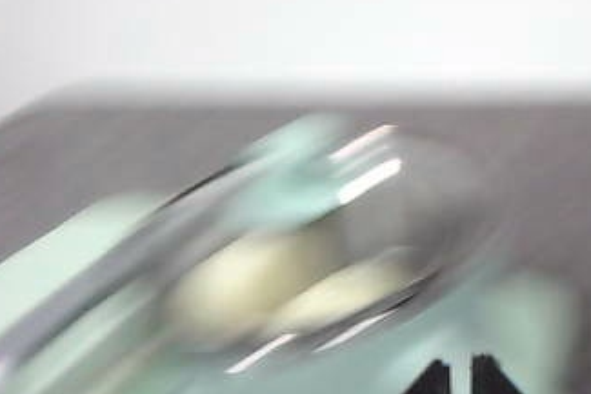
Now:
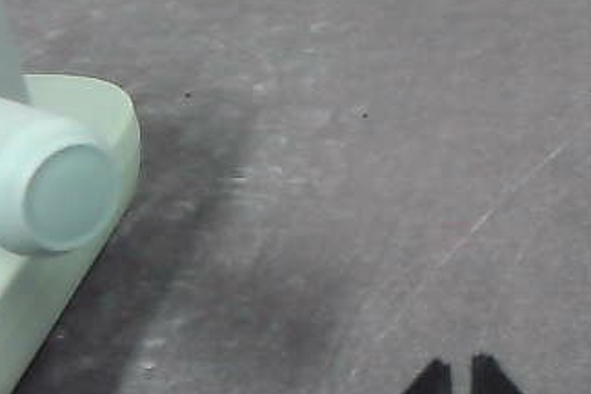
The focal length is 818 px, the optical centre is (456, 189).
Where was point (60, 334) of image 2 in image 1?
out of view
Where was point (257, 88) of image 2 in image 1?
out of view
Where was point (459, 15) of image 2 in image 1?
out of view
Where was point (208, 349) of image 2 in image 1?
out of view
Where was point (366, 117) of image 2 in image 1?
out of view
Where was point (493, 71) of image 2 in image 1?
out of view
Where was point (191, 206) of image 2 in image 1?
out of view
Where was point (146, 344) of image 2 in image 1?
out of view
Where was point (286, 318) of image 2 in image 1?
out of view
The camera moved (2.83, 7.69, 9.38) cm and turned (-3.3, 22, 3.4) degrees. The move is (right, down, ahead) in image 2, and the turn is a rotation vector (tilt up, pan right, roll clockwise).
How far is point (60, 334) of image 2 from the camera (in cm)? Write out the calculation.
In image 1: out of view, so can't triangulate
Depth ≈ 29.8 cm
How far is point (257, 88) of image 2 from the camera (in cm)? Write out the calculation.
In image 1: out of view, so can't triangulate
Depth ≈ 46.1 cm
